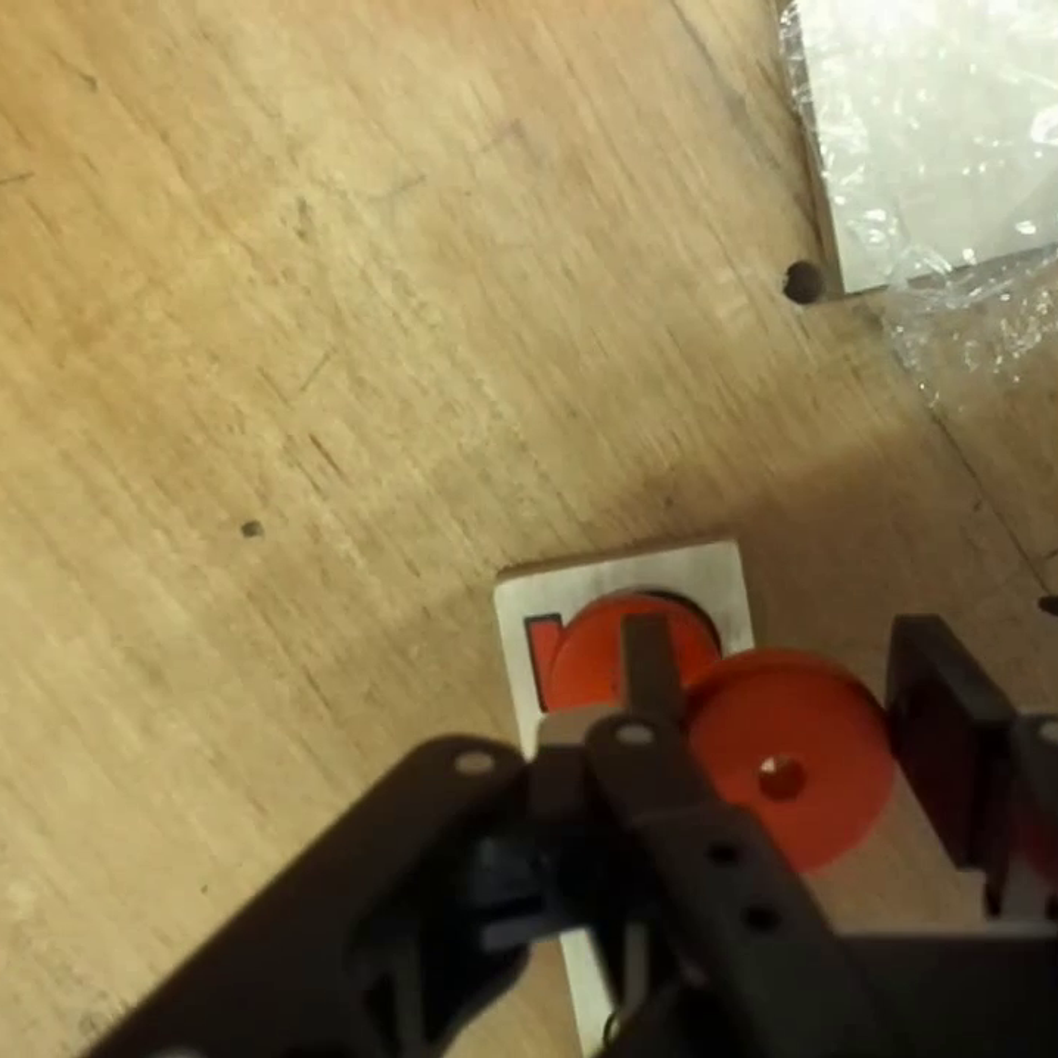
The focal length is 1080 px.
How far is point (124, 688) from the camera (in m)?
0.25
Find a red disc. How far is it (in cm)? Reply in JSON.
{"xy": [792, 753], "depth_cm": 15.9}
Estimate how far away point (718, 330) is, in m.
0.23
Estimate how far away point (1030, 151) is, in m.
0.20
